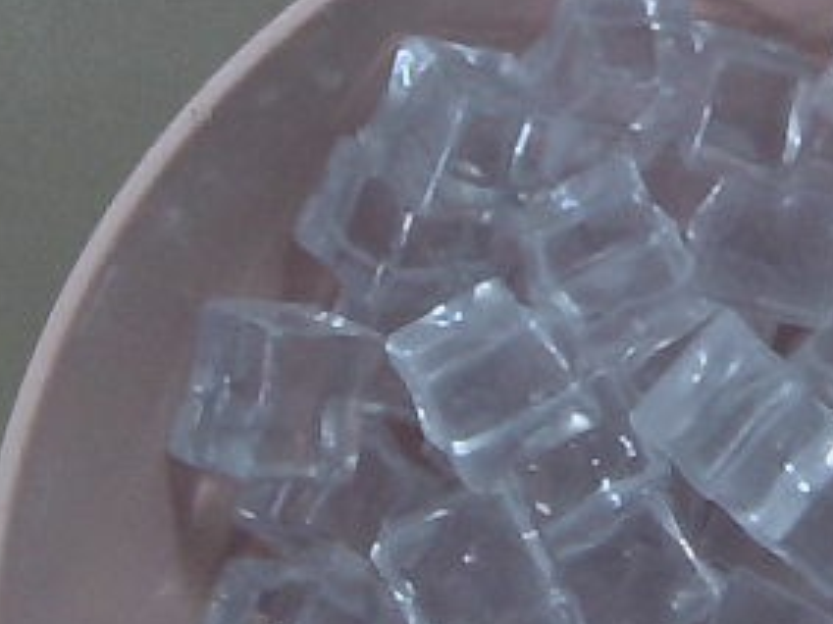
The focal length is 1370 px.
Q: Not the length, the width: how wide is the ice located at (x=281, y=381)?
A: 2.5cm or so.
